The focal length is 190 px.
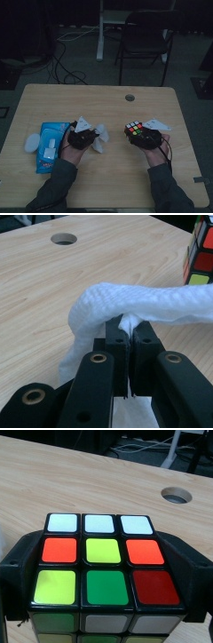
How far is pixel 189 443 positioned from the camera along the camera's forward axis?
191.0 cm

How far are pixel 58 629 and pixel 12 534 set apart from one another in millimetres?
223

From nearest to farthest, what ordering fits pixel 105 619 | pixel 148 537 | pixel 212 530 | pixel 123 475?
pixel 105 619 → pixel 148 537 → pixel 212 530 → pixel 123 475

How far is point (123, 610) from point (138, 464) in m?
0.403

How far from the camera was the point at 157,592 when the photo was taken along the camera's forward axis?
2.92 inches

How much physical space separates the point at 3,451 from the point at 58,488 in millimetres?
239

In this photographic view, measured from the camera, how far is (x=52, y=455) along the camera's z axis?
445 millimetres

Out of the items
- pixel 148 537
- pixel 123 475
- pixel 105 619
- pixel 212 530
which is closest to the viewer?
pixel 105 619

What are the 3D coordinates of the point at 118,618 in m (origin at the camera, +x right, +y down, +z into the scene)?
(0.004, 0.029, 0.070)

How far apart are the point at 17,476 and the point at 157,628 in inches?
15.35

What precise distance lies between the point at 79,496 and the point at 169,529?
0.156 metres

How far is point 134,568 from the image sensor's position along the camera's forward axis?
0.264 feet

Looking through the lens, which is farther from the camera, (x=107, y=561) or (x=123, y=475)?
(x=123, y=475)

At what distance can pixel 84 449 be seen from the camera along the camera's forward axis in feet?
4.778

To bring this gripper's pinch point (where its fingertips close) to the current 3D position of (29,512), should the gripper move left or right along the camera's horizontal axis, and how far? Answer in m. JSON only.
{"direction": "left", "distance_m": 0.116}

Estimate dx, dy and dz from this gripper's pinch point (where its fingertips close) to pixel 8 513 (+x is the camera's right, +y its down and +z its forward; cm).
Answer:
(-15.0, -4.3, 18.0)

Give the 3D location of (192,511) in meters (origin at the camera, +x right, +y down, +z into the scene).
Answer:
(0.130, -0.039, 0.318)

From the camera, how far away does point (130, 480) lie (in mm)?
375

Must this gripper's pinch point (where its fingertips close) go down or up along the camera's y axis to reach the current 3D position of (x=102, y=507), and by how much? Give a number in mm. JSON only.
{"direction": "up", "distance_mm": 53}

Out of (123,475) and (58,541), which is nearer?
(58,541)

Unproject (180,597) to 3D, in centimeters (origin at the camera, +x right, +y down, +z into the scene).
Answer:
(2.7, 2.2, 7.5)

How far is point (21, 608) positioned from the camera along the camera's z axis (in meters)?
0.065

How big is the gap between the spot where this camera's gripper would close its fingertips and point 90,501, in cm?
22.3

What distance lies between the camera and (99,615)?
0.223 ft

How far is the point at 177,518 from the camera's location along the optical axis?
0.999 feet

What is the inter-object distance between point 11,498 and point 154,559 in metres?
0.312
